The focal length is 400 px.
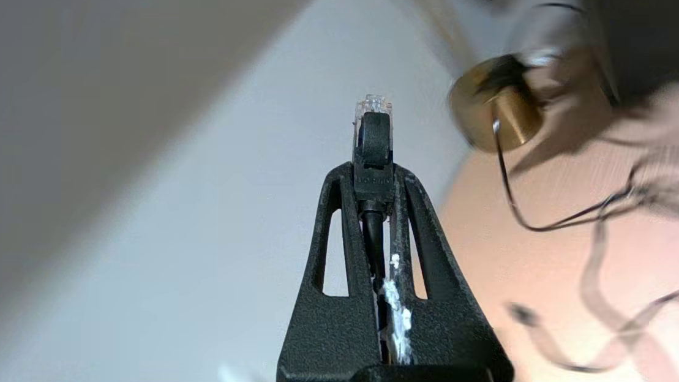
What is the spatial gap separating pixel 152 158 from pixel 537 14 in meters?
0.788

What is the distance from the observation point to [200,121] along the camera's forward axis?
451 millimetres

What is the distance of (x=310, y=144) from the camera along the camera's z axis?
540mm

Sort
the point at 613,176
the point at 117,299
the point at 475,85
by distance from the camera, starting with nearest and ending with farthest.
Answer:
1. the point at 117,299
2. the point at 613,176
3. the point at 475,85

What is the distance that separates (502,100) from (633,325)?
0.360 metres

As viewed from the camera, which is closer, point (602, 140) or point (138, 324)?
point (138, 324)

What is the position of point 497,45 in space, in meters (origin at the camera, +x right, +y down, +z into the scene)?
(0.319, -0.293, 0.806)

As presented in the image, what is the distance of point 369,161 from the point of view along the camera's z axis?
11.3 centimetres

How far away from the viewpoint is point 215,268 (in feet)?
1.529

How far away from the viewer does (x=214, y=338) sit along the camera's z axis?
0.467m

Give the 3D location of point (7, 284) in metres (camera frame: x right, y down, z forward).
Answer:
(-0.296, 0.083, 0.351)

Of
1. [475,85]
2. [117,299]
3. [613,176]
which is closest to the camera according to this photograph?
[117,299]

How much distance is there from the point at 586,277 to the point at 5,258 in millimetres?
586

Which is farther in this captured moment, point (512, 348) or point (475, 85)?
point (475, 85)

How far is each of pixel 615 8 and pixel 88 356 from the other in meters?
0.709

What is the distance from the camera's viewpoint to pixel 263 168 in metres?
0.499

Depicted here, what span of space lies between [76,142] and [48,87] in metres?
0.054

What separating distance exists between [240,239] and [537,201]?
40.7cm

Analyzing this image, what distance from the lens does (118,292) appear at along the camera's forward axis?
40.4 cm

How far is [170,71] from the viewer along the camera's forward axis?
42.9cm

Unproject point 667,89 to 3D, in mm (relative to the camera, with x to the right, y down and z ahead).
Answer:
(444, -138, 540)

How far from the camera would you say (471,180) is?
678mm
